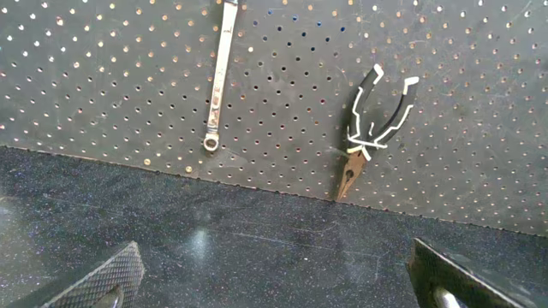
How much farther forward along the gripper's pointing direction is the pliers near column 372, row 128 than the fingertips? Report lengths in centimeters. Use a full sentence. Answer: Along the gripper's pointing direction, the pliers near column 372, row 128 lies ahead of the fingertips by 24.7cm.
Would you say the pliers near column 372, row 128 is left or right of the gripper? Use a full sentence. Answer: From the hand's current position, the pliers near column 372, row 128 is to the right.
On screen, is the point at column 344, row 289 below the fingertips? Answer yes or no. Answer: Yes.
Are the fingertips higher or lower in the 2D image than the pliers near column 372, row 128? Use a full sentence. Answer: The fingertips are lower in the 2D image.
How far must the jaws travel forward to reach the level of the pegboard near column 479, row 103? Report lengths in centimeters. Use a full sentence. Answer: Only counting the approach direction, the pegboard near column 479, row 103 is forward of the fingertip plane by 25.8cm.
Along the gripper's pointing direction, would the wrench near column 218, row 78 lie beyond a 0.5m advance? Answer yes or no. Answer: No.
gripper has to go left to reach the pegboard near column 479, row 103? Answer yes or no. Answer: No.
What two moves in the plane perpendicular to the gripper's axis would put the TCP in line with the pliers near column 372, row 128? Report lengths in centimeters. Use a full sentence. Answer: In the end effector's frame, pointing the fingers straight at the pliers near column 372, row 128 calls for a shift of 10.9cm to the right and 4.6cm down.
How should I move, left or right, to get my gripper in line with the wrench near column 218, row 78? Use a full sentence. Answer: Relative to the gripper, the wrench near column 218, row 78 is on the left.
